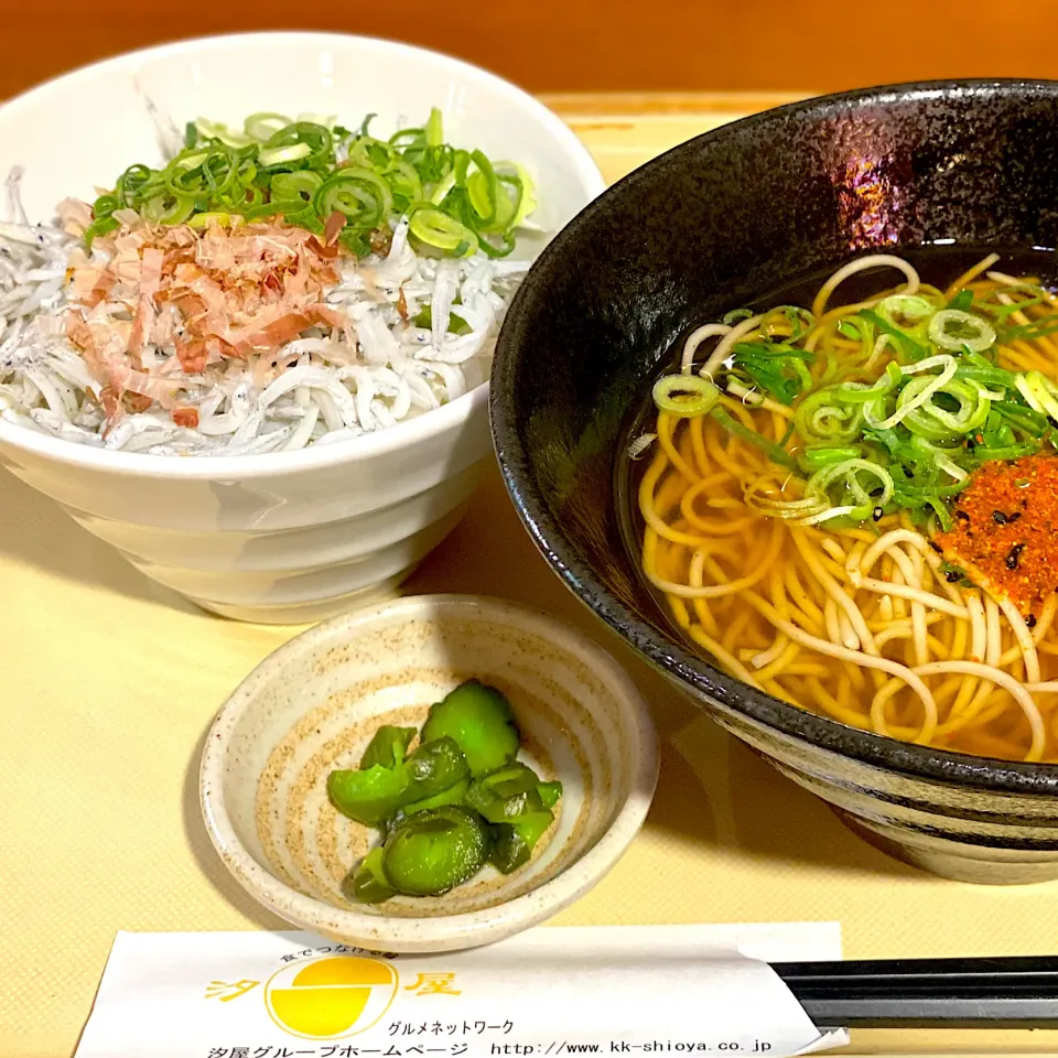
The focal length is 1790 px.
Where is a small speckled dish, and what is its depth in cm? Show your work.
Pixel: (401, 688)
Endpoints: (203, 794), (652, 731)
Apparent size = sqrt((652 - 203)**2 + (794 - 731)**2) = 453 px
True size ~ 9.3 cm
Depth = focal length * true size / apparent size = 1790 * 9.3 / 453 = 36.7 cm
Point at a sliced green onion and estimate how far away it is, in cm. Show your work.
Pixel: (355, 196)
Endpoints: (316, 191), (392, 203)
Apparent size = sqrt((392 - 316)**2 + (203 - 191)**2) = 77 px
True size ~ 1.8 cm
Depth = focal length * true size / apparent size = 1790 * 1.8 / 77 = 41.8 cm
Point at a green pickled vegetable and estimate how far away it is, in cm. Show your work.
Pixel: (396, 778)
Endpoints: (333, 802), (462, 754)
Apparent size = sqrt((462 - 333)**2 + (802 - 754)**2) = 138 px
True size ~ 2.8 cm
Depth = focal length * true size / apparent size = 1790 * 2.8 / 138 = 36.3 cm
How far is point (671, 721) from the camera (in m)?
0.387
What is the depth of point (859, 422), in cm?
37.0
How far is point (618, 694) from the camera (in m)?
0.363
